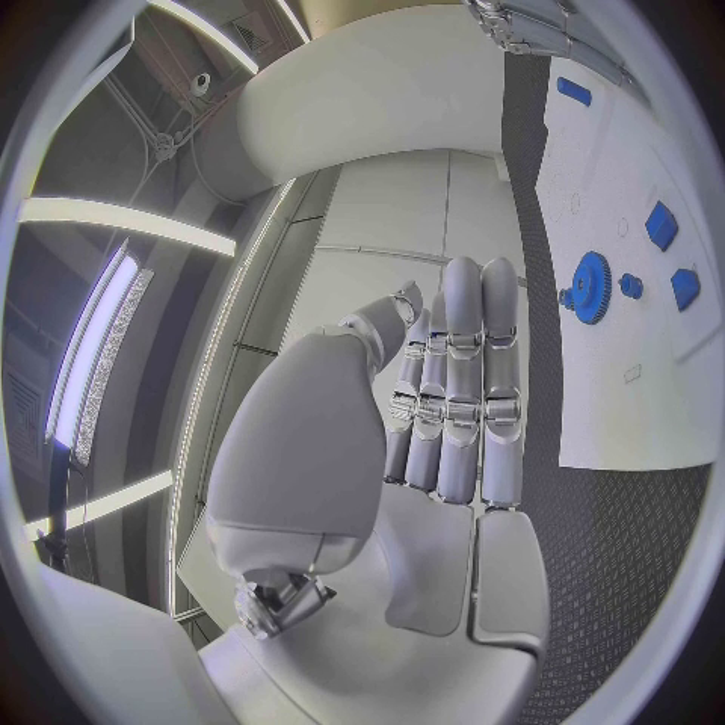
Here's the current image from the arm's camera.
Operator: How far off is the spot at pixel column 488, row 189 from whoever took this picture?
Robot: about 102.4 cm
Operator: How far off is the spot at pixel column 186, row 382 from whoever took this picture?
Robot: about 114.6 cm
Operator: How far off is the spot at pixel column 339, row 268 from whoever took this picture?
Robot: about 119.6 cm
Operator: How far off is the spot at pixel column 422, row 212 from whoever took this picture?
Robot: about 110.8 cm
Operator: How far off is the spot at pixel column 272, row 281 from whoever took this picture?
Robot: about 185.1 cm
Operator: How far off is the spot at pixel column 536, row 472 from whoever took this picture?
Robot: about 23.9 cm
